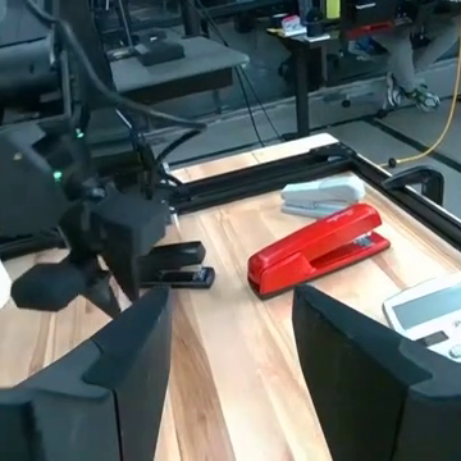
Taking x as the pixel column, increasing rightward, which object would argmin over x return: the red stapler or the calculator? the red stapler
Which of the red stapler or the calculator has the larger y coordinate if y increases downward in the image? the calculator
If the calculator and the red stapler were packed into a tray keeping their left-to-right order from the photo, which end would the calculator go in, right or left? right
